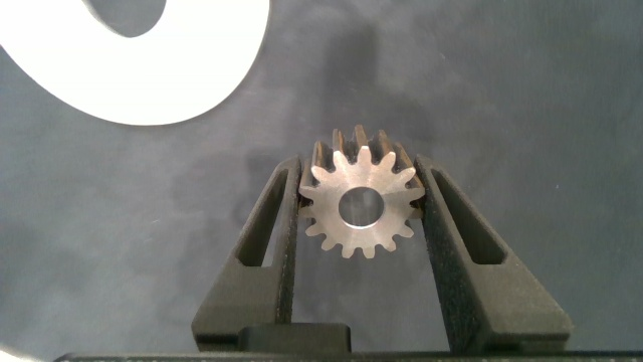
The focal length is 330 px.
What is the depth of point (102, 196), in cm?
20.7
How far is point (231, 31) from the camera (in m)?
0.16
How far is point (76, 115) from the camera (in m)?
0.19
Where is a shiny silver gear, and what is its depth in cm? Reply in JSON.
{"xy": [363, 164], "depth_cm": 10.2}
